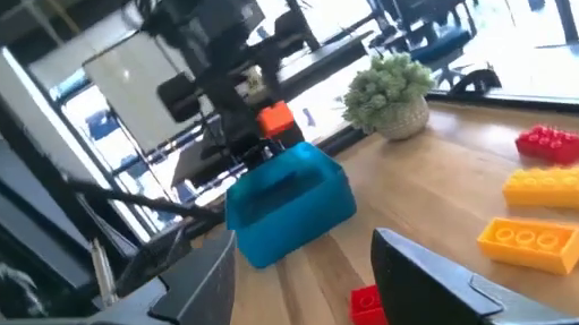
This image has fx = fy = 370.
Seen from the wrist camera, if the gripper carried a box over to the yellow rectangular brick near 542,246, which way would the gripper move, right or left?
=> right
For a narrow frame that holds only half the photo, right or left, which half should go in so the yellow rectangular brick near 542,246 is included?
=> right
